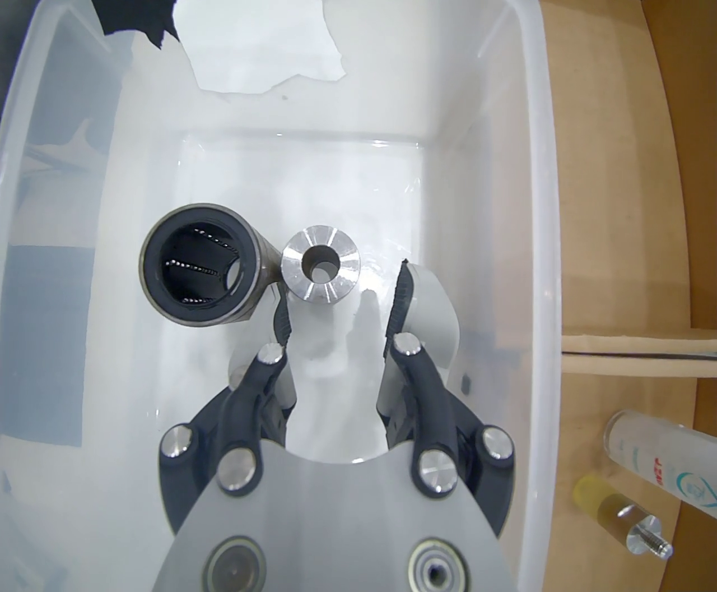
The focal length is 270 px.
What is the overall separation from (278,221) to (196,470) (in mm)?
149

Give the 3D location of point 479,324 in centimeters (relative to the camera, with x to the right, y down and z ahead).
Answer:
(5.7, 1.8, 11.7)

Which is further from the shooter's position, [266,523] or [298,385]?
[298,385]

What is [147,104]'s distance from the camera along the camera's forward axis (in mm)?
156

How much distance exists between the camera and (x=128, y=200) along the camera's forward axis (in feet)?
0.58

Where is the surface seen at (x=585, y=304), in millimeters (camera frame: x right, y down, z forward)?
(166, 14, 177)

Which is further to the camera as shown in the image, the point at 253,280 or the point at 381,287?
the point at 381,287

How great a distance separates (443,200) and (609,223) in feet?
0.44

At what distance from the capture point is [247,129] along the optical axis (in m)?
0.18

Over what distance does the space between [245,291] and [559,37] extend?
305 millimetres

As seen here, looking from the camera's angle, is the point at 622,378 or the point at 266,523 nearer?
the point at 266,523

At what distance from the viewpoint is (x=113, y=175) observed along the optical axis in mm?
170

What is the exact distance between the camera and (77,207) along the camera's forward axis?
0.494 feet

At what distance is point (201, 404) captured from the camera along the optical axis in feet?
0.57

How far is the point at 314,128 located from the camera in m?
0.18

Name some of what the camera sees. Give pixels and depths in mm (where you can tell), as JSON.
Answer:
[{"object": "larger steel linear bearing", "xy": [203, 264], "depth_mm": 143}, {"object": "clear plastic bin", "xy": [534, 235]}, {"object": "silver metal bushing", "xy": [318, 271]}]

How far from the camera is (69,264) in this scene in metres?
0.16

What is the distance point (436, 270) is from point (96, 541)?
29.9cm
